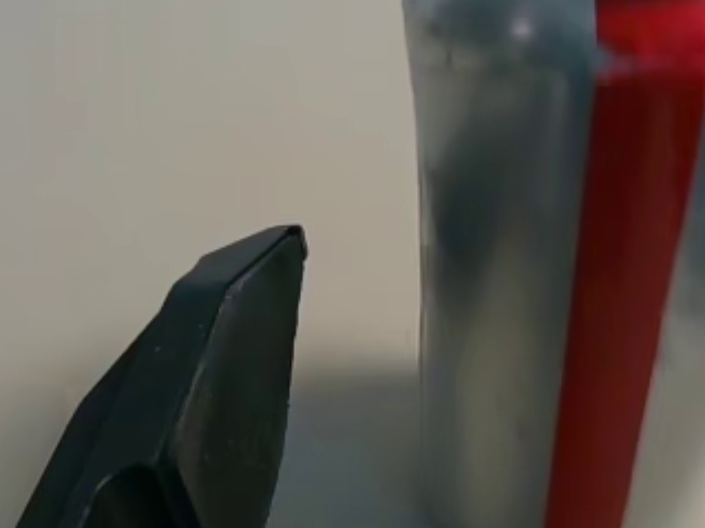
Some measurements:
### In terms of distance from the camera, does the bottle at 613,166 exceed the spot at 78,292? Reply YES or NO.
NO

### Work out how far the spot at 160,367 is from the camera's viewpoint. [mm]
That's 92 mm.

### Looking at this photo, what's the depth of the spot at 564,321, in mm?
It's roughly 97 mm from the lens.

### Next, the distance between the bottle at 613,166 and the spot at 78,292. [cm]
I'd say 16.4 cm.

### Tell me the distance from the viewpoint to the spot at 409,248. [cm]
About 22.6 cm from the camera.

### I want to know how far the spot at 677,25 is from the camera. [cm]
Somewhere near 7.7 cm.

